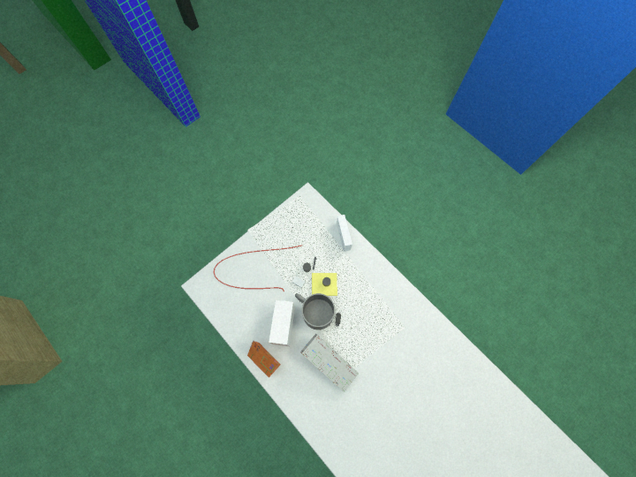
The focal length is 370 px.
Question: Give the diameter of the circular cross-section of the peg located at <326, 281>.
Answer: 1 inch

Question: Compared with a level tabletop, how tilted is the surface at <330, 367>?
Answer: 21°

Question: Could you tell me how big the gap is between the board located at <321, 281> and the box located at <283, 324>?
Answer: 2 inches

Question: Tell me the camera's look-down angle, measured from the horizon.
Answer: 71°

